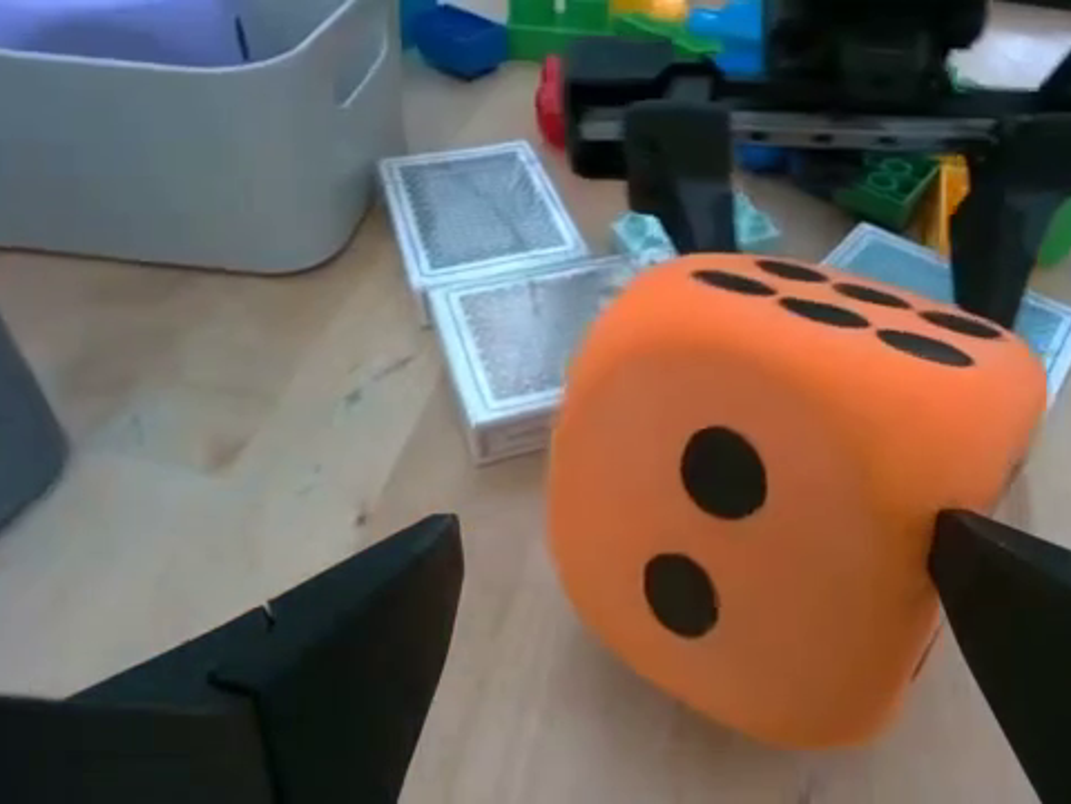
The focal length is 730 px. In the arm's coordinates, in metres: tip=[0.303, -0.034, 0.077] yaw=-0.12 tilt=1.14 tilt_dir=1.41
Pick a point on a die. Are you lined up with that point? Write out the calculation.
Die: pixel (799, 409)
Going straight down, the gripper lands at: (660, 647)
Gap right in the picture ≈ 0.014 m
Gap up in the picture ≈ 0.011 m
Picture right, in the arm's axes = (cos(yaw), sin(yaw)) = (cos(-0.12), sin(-0.12)) = (0.993, -0.120)
Picture up, in the arm's axes = (-sin(yaw), cos(yaw)) = (0.120, 0.993)
Move = gap right × picture right + gap up × picture up = 0.014 × (0.993, -0.120) + 0.011 × (0.120, 0.993) = (0.015, 0.009) m
New position = tip + move = (0.303, -0.034) + (0.015, 0.009) = (0.318, -0.025) m
Distance to move = √(0.015² + 0.009²) = 0.017 m
Lined up (within 0.02 m)? 0.017 < 0.02, so yes
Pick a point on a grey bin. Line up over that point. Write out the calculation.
Grey bin: pixel (155, 164)
Going straight down, the gripper lands at: (660, 647)
Gap right in the picture ≈ -0.170 m
Gap up in the picture ≈ 0.170 m
Picture right, in the arm's axes = (cos(yaw), sin(yaw)) = (cos(-0.12), sin(-0.12)) = (0.993, -0.120)
Picture up, in the arm's axes = (-sin(yaw), cos(yaw)) = (0.120, 0.993)
Move = gap right × picture right + gap up × picture up = -0.170 × (0.993, -0.120) + 0.170 × (0.120, 0.993) = (-0.148, 0.189) m
New position = tip + move = (0.303, -0.034) + (-0.148, 0.189) = (0.155, 0.155) m
Distance to move = √((-0.148)² + 0.189²) = 0.240 m
Lined up before the move (within 0.02 m)? 0.240 ≥ 0.02, so no
